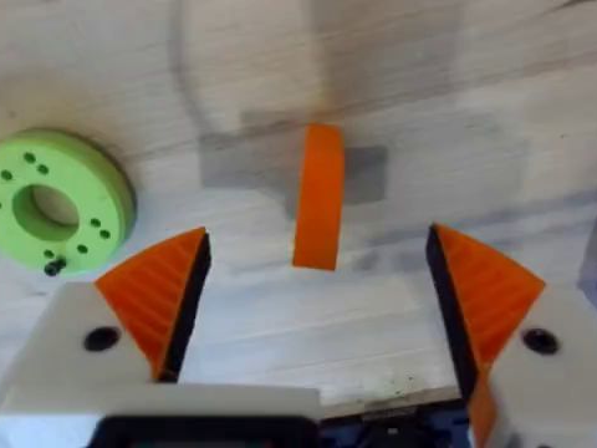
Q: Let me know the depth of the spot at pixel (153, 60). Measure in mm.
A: 243 mm
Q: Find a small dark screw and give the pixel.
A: (54, 264)
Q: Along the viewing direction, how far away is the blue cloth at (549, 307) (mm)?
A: not in this picture
